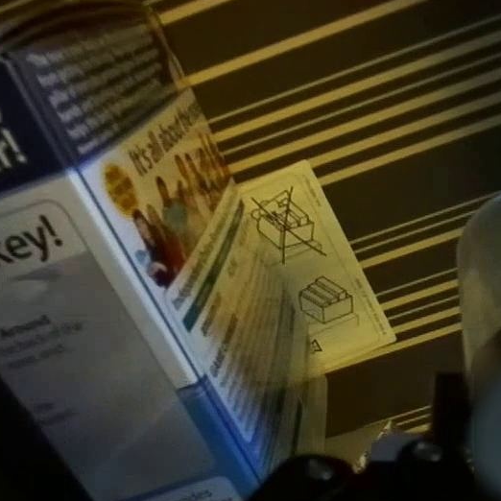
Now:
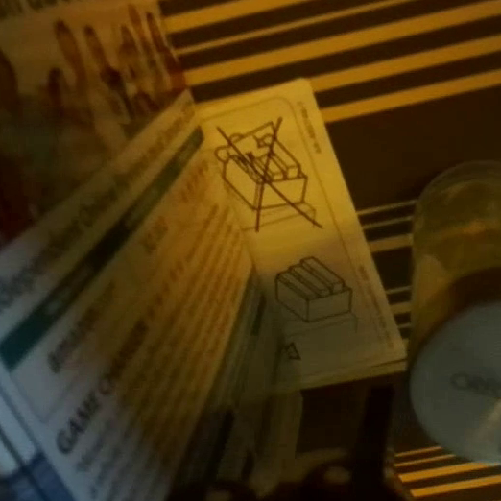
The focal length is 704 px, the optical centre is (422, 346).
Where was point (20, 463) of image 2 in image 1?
[198, 377]
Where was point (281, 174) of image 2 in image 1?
[296, 223]
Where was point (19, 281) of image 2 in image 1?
[185, 291]
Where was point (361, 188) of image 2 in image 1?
[349, 226]
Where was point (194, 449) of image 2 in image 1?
[268, 392]
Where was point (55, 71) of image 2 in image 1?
[179, 182]
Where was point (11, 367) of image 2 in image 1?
[188, 330]
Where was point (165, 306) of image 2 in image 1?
[242, 308]
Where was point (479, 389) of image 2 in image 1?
moved
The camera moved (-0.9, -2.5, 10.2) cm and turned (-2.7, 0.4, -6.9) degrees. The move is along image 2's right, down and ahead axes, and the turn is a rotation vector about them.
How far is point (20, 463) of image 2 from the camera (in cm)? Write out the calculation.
Same point in image 1: (198, 377)
Lens distortion: small
Without the rotation = (198, 377) rotated by (2.7, -0.4, 6.9) degrees = (192, 316)
Parallax in x = 192 − 20 = 172 px
Pixels from centre = 192 − 422 = -230 px
Depth = (focal length × move right − pixels from centre × move ahead) / parallax = (704 × (-0.9) − (-230) × 10.2) / 172 = (-633.6 − (-2346)) / 172 = 1712.4 / 172 = 10.0 cm
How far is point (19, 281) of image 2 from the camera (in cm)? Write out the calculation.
Same point in image 1: (185, 291)
Lens distortion: small
Without the rotation = (185, 291) rotated by (2.7, -0.4, 6.9) degrees = (189, 229)
Parallax in x = 189 − 19 = 170 px
Pixels from centre = 189 − 422 = -233 px
Depth = (focal length × move right − pixels from centre × move ahead) / parallax = (704 × (-0.9) − (-233) × 10.2) / 170 = (-633.6 − (-2376.6)) / 170 = 1743 / 170 = 10.3 cm
